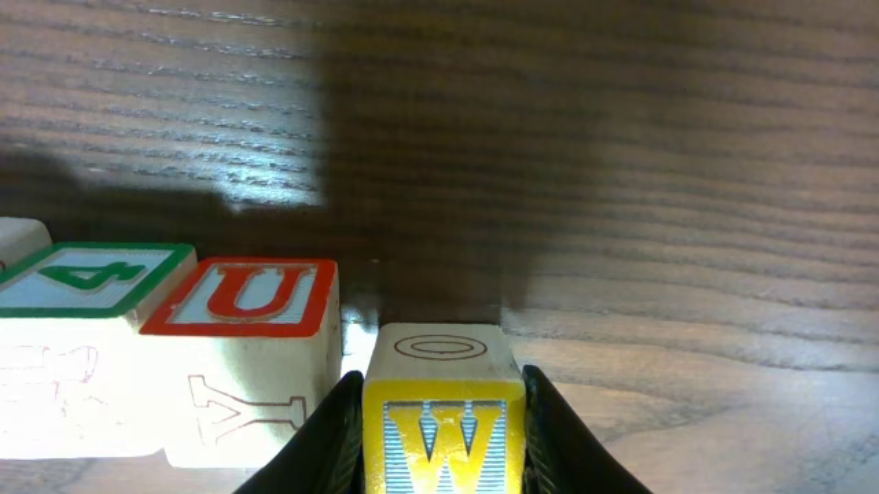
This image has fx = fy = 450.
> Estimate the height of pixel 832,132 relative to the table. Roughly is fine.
It's 0.00 meters up.
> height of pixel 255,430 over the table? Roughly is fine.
It's 0.03 meters up.
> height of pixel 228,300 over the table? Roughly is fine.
Its height is 0.02 meters.
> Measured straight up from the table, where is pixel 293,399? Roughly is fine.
Its height is 0.03 meters.
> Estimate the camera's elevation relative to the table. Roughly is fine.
The camera is at 0.09 meters.
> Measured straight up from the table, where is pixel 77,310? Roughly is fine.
It's 0.03 meters up.
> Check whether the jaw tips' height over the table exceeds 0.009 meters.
yes
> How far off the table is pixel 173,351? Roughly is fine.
It's 0.03 meters up.
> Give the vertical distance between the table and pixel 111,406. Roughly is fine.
It's 0.03 meters up.
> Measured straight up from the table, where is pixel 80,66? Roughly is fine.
It's 0.00 meters up.
